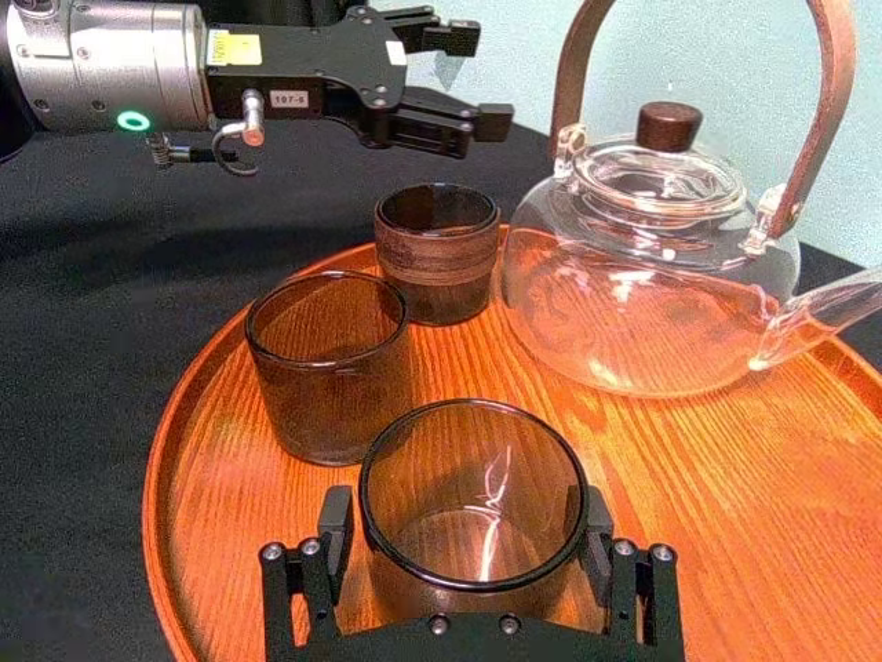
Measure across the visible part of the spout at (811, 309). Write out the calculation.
True size: about 2.2 cm
Endpoints: (804, 294), (826, 339)
Apparent size = sqrt((826 - 804)^2 + (339 - 294)^2) = 50 px
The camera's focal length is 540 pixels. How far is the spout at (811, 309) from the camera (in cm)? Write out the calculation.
Distance = focal length * true size / apparent size = 540 * 2.2 / 50 = 23.8 cm
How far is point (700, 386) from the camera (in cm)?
24.9
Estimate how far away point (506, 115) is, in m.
0.273
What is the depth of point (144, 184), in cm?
49.4
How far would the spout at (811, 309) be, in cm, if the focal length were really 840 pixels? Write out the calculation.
Distance = focal length * true size / apparent size = 840 * 2.2 / 50 = 37.0 cm
